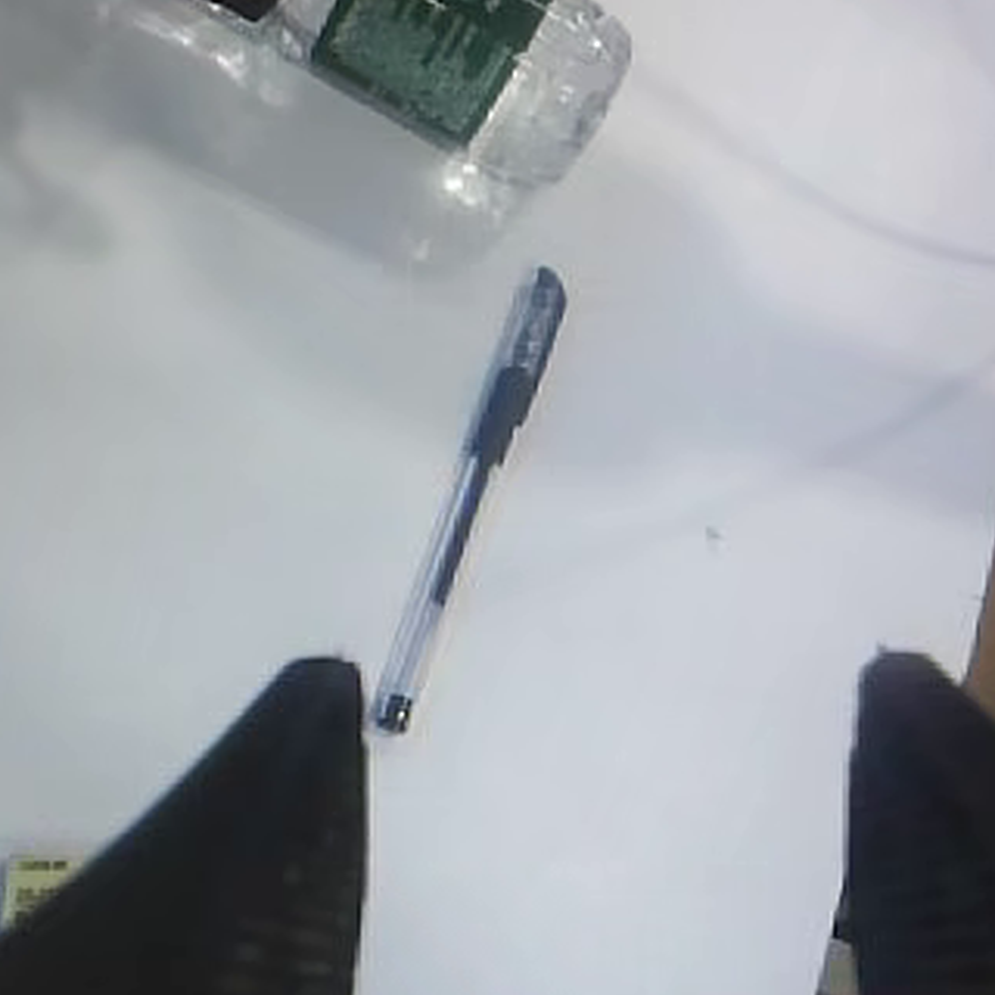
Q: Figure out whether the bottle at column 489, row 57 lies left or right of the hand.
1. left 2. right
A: 1.
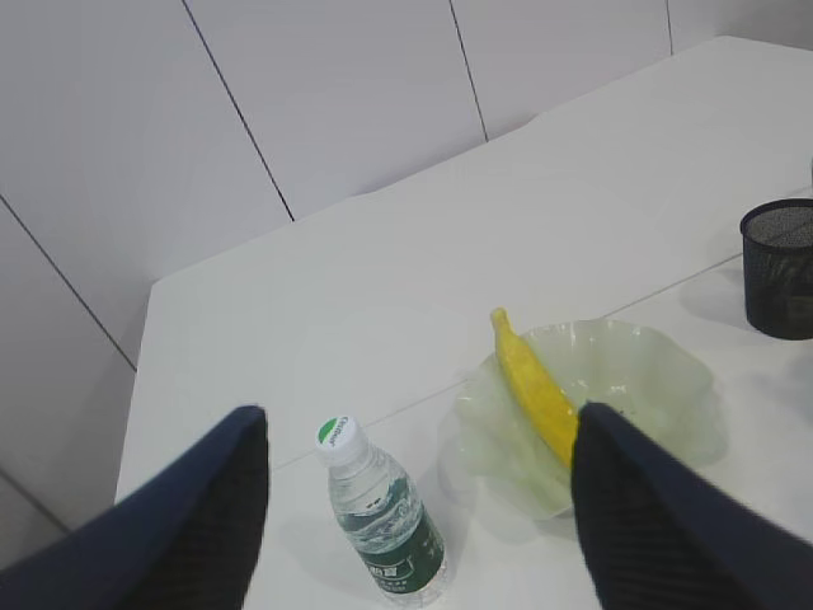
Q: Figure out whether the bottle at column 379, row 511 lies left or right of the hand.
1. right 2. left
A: 2.
